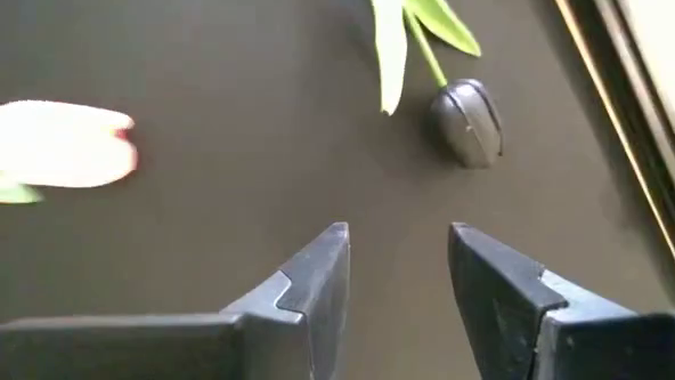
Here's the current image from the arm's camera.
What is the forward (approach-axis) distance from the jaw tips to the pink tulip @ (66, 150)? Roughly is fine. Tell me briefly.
About 5 centimetres along the axis.
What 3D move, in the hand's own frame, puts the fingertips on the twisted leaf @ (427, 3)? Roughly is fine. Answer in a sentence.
You'd move 2 centimetres to the right, 7 centimetres up and 12 centimetres forward.
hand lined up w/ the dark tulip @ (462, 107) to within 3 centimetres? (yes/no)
no
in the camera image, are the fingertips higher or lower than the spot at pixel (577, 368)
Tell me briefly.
In the camera image, the fingertips appear higher than the spot at pixel (577, 368).
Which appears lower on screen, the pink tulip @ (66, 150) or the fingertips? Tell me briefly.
The fingertips are lower in the image.
